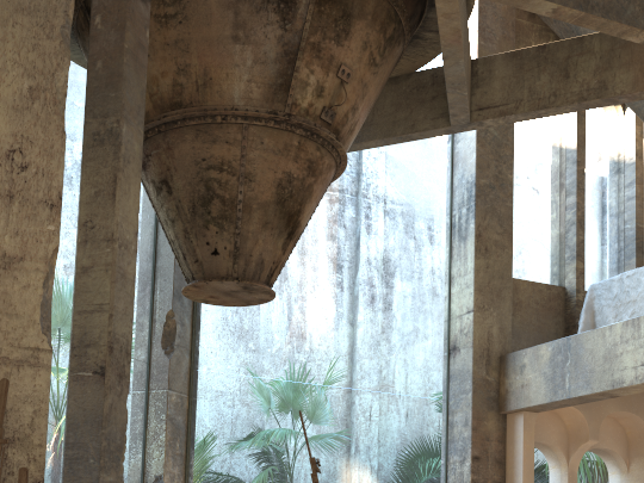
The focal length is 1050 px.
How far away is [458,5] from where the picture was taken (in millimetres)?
8823

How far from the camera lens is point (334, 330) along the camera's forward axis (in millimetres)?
55582

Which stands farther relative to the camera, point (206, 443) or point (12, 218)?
point (206, 443)

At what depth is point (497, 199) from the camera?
44.9 ft

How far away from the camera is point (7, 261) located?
17.6ft

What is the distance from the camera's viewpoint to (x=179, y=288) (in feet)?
38.5

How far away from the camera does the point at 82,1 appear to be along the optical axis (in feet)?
30.5

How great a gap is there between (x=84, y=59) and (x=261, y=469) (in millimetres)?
42131

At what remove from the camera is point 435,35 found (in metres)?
10.6

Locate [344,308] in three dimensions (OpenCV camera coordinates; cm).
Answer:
(116, 351, 5597)

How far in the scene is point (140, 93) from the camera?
7.74 meters

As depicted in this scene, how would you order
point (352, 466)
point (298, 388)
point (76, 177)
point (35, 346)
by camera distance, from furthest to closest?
point (352, 466)
point (298, 388)
point (76, 177)
point (35, 346)

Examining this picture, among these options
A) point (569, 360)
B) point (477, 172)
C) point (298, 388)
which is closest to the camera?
point (569, 360)

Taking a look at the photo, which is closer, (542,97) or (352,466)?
(542,97)

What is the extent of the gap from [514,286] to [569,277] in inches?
32.2

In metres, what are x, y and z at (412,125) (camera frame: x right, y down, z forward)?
(0.88, -1.12, 11.10)

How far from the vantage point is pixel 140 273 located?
41586 millimetres

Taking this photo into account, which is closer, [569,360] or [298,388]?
[569,360]

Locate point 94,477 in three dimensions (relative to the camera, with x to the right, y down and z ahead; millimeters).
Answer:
(-1492, 1529, 6683)

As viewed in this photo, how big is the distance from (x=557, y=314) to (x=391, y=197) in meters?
44.2

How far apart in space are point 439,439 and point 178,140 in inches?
1965

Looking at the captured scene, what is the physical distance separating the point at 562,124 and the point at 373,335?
135 ft

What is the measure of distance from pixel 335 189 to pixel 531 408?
45.3 metres
